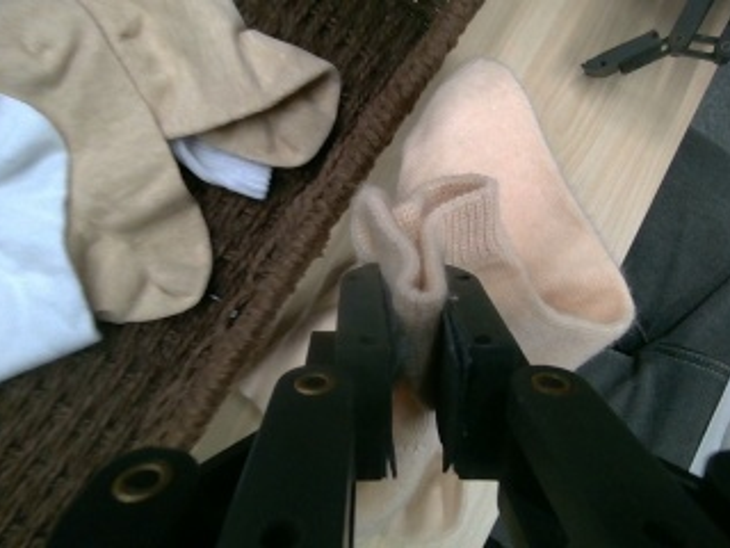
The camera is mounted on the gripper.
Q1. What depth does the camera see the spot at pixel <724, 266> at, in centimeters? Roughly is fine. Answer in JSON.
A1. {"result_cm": 40}

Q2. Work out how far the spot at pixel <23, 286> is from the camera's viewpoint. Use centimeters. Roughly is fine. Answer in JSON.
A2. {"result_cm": 21}

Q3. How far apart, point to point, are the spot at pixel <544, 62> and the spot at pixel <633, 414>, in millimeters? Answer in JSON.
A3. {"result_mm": 281}

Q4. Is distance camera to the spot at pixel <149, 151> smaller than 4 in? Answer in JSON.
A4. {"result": false}

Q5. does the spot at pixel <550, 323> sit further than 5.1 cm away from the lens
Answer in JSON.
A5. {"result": true}

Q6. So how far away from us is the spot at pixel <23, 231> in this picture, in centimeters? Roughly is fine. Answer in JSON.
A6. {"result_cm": 21}

